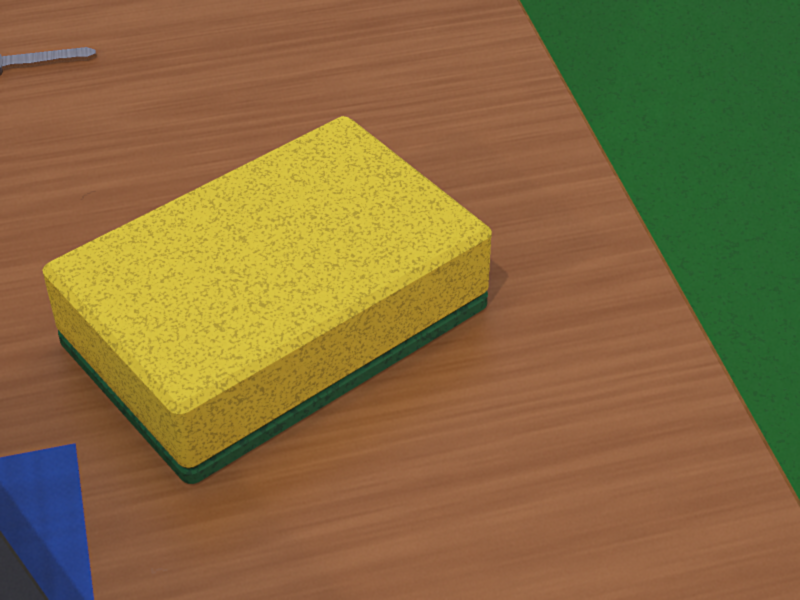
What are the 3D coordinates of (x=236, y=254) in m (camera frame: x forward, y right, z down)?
(0.394, -0.044, -0.012)

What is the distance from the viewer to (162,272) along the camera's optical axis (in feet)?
1.28

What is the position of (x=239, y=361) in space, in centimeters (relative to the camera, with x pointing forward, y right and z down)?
(36.6, -4.1, 1.6)

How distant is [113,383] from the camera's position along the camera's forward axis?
387 millimetres

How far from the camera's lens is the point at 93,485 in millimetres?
378

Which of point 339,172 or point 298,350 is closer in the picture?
point 298,350

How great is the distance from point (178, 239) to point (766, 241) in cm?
116.4

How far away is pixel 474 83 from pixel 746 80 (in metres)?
1.24

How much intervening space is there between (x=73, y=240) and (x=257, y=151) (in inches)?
2.68

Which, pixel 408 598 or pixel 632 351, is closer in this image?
pixel 408 598

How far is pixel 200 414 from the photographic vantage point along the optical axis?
361mm

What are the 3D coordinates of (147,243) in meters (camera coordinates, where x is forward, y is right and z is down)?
(0.397, -0.069, -0.015)

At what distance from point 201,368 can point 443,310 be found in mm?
77

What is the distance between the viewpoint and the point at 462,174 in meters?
0.47

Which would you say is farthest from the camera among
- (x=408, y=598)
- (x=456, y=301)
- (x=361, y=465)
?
(x=456, y=301)

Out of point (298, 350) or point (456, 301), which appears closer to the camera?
point (298, 350)

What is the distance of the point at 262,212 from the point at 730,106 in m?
1.31

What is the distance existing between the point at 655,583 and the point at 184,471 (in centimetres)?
12.2

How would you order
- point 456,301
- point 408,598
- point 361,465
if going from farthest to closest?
1. point 456,301
2. point 361,465
3. point 408,598

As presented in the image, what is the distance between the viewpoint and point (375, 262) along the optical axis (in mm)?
392

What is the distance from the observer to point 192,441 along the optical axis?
0.37 metres

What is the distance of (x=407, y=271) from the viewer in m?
0.39

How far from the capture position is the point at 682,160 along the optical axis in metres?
1.57
